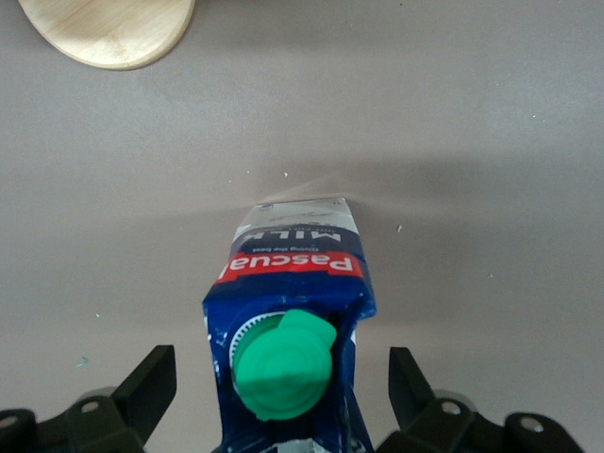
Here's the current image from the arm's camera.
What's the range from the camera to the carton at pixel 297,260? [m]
Approximately 0.14 meters

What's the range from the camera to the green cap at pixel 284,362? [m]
Approximately 0.11 meters

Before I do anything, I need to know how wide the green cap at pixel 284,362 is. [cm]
Approximately 3 centimeters

